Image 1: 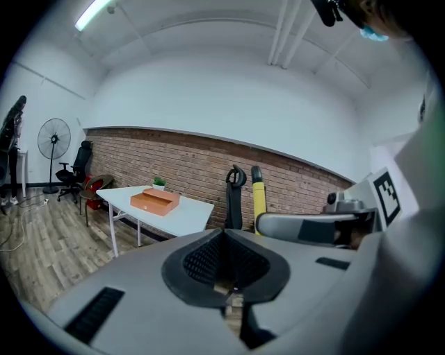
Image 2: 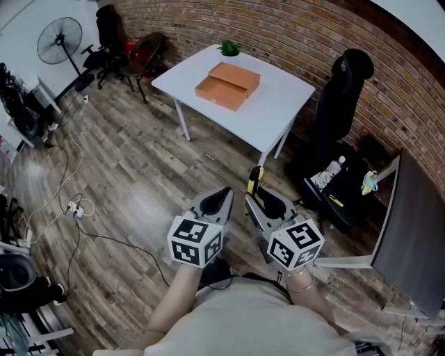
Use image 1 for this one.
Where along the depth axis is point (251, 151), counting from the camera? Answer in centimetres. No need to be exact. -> Approx. 115 cm.
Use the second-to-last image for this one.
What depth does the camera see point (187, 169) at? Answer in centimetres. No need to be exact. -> Approx. 118 cm.
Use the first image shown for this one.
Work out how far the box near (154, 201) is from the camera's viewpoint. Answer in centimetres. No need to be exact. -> Approx. 65 cm.
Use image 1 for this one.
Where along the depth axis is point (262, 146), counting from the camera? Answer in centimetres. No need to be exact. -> Approx. 103 cm.
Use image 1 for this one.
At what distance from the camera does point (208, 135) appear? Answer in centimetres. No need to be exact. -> Approx. 105 cm.
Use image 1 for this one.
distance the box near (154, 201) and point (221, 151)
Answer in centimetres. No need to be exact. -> Approx. 83 cm.
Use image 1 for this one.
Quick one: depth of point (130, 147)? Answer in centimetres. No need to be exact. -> Approx. 121 cm.
